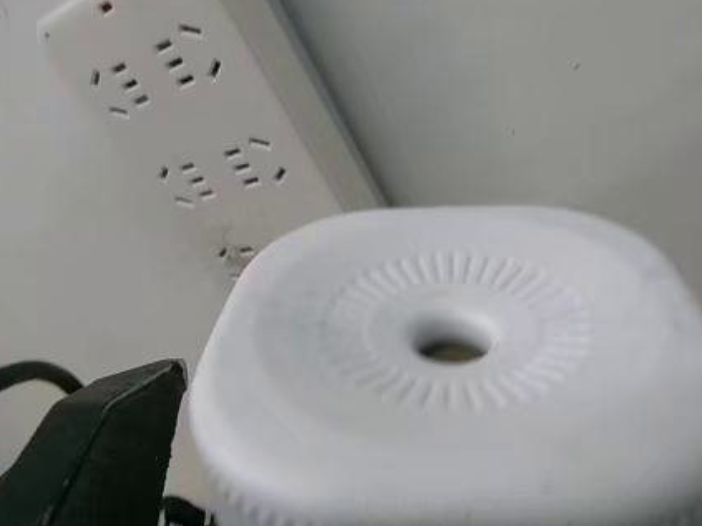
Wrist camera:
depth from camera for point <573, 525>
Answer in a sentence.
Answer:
Point <573, 525> sits 2.2 inches from the camera.
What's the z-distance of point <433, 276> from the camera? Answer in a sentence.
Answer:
Point <433, 276> has a depth from the camera of 3.3 inches.
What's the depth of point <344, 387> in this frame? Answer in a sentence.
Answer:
In this image, the depth of point <344, 387> is roughly 2.6 inches.
